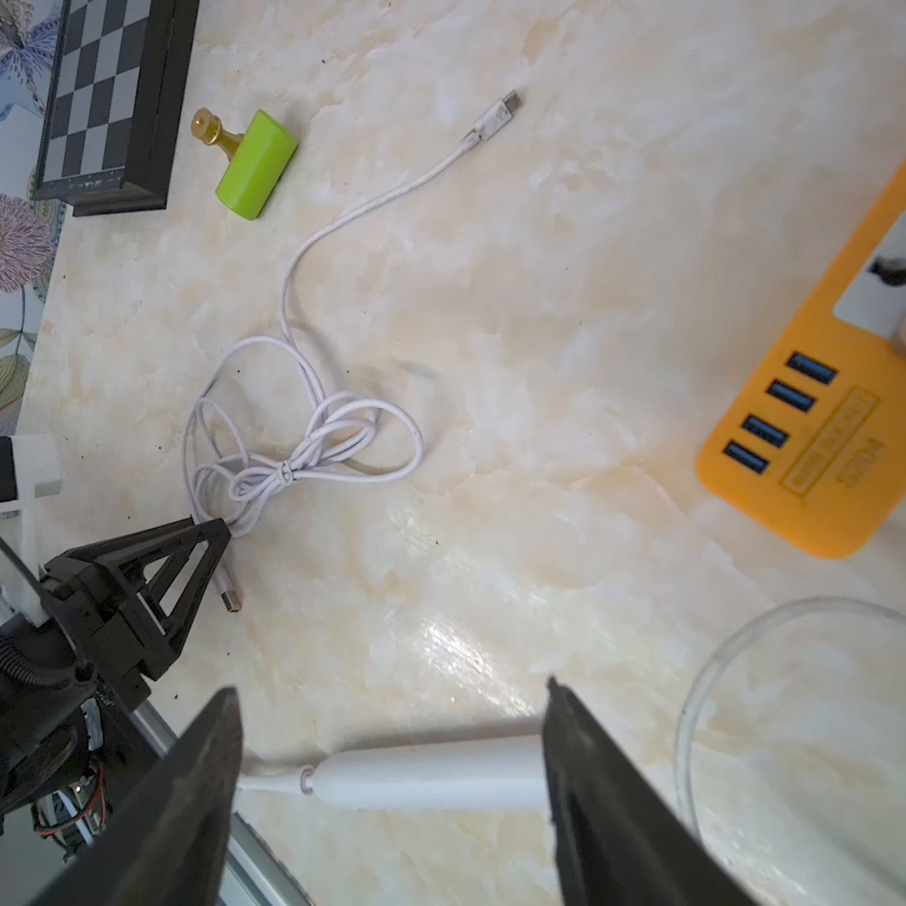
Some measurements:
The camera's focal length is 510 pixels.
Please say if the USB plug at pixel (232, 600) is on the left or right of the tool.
Left
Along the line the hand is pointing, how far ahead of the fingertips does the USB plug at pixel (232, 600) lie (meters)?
About 0.186 meters
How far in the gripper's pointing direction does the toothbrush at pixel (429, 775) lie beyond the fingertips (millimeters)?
About 79 millimeters
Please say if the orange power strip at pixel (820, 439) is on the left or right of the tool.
Right
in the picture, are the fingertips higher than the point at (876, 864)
Yes
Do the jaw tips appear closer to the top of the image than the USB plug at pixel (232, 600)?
No
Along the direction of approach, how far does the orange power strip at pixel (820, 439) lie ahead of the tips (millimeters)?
About 74 millimeters
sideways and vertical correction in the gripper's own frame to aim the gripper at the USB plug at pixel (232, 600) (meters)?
0.106 meters left, then 0.148 meters down
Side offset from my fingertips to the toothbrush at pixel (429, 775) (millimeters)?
16 millimeters right
